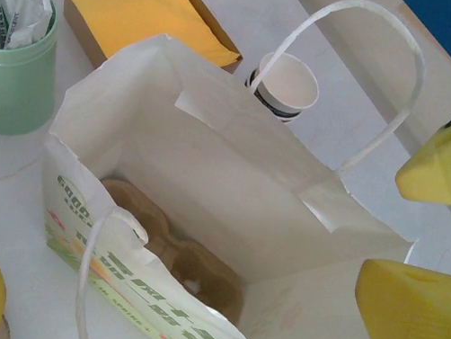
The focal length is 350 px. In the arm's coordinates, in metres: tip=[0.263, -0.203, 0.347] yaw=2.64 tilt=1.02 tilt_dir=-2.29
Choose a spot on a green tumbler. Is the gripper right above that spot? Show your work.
Green tumbler: at (7, 77)
Going straight down, the gripper lands at: (76, 335)
Error right in the image ≈ -0.106 m
Error up in the image ≈ 0.219 m
Image right, in the arm's axes = (cos(yaw), sin(yaw)) = (cos(2.64), sin(2.64)) = (-0.877, 0.481)
Image up, in the arm's axes = (-sin(yaw), cos(yaw)) = (-0.481, -0.877)
Move = error right × image right + error up × image up = -0.106 × (-0.877, 0.481) + 0.219 × (-0.481, -0.877) = (-0.012, -0.243) m
New position = tip + move = (0.263, -0.203) + (-0.012, -0.243) = (0.251, -0.446) m
Distance to move = √((-0.012)² + (-0.243)²) = 0.243 m
Lined up (within 0.02 m)? 0.243 ≥ 0.02, so no
